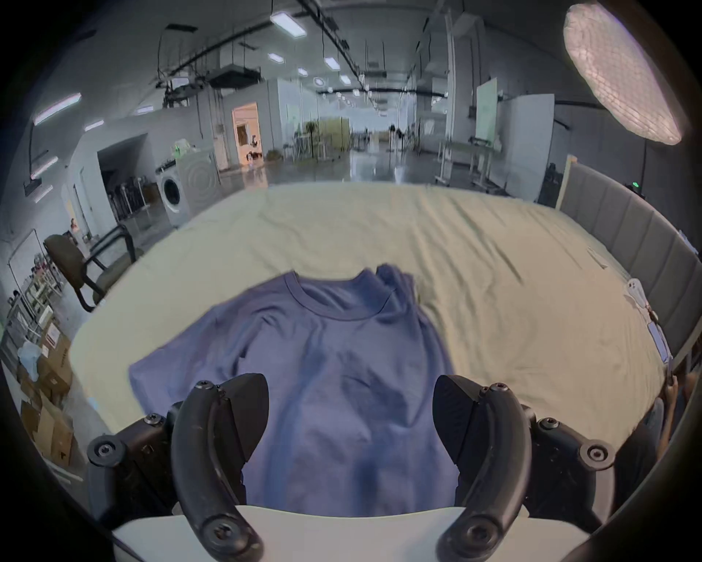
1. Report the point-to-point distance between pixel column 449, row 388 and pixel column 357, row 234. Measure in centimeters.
43.4 cm
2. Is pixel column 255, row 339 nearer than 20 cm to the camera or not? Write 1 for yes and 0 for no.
0
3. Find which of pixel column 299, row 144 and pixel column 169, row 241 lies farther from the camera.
pixel column 299, row 144
